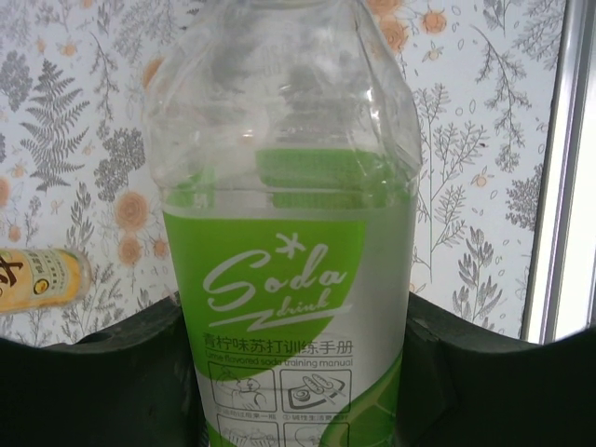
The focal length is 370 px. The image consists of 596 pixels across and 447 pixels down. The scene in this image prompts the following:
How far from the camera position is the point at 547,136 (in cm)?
29.2

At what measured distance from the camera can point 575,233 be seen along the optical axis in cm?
28.3

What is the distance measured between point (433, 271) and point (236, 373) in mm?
258

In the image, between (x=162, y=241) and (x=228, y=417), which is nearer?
(x=228, y=417)

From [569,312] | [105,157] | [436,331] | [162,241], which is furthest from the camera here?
[105,157]

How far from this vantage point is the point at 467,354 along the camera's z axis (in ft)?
0.19

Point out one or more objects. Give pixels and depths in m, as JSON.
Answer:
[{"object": "bottle", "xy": [288, 233], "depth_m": 0.072}]

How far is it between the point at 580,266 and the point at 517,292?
0.05 metres

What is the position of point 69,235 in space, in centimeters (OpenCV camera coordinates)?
(-25.2, 1.2, 40.6)

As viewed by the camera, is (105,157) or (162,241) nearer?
(162,241)

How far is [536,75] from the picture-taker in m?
0.30

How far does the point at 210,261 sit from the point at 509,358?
0.181 feet

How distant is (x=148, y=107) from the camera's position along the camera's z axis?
389 millimetres

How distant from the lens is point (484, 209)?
300mm

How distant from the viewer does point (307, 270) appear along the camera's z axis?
74 mm

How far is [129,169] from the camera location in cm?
39.0

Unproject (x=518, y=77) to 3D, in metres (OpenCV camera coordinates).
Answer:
(0.186, -0.122, 0.299)

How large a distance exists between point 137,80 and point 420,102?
296mm
